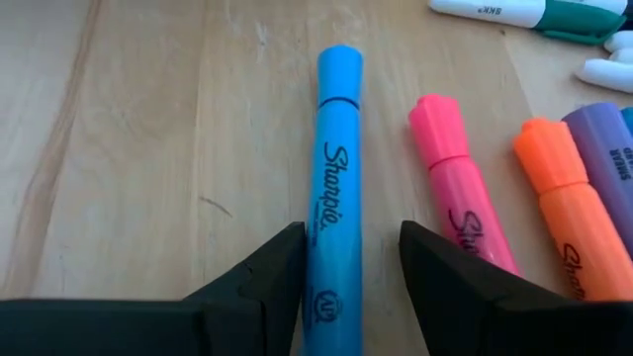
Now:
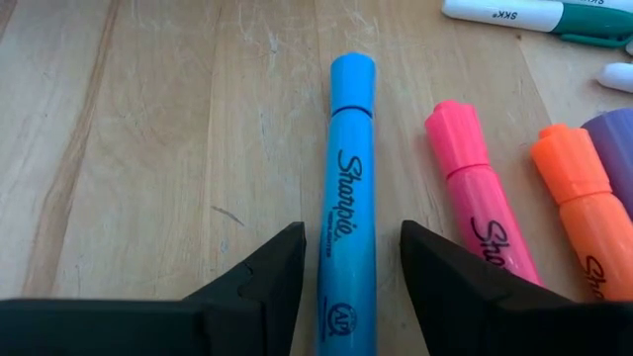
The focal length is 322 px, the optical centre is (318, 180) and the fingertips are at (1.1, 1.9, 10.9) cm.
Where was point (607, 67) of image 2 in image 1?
[586, 63]
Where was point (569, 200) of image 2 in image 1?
[548, 190]
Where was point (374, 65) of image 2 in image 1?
[361, 58]
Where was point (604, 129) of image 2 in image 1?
[583, 122]
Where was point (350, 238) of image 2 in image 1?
[335, 227]
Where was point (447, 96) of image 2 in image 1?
[432, 89]
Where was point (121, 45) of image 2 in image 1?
[105, 34]
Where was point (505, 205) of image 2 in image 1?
[485, 196]
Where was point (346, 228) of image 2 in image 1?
[332, 217]
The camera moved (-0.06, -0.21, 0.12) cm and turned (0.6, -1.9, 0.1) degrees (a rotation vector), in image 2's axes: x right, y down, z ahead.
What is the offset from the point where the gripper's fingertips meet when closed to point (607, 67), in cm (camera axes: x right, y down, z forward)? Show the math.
Match in image 1: (586, 63)
Lens distortion: small
Without the rotation = (586, 63) rotated by (-0.6, 1.9, -0.1) degrees = (603, 63)
Disparity in x = 603 − 607 = -4 px, too small to triangulate
Estimated depth ≈ 14.1 cm
Right of the camera ≈ 12.8 cm
Down from the camera ≈ -5.0 cm
Offset = (right, down, depth) − fingertips = (12.8, -5.0, 14.1) − (1.1, 1.9, 10.9) = (11.7, -6.9, 3.2) cm
Between the fingers? no
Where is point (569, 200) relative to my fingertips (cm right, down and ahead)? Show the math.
Match in image 1: (548, 190)
Lens distortion: small
Without the rotation = (548, 190) rotated by (-0.6, 1.9, -0.1) degrees = (565, 193)
Disparity in y = 193 − 200 = -7 px, too small to triangulate
Estimated depth ≈ 11.4 cm
Right of the camera = (x − centre x) × depth / focal length = (569 − 318) × 11.4 / 322 = 8.9 cm
Down from the camera = (y − centre y) × depth / focal length = (200 − 180) × 11.4 / 322 = 0.7 cm
Offset = (right, down, depth) − fingertips = (8.9, 0.7, 11.4) − (1.1, 1.9, 10.9) = (7.8, -1.2, 0.5) cm
Between the fingers? no
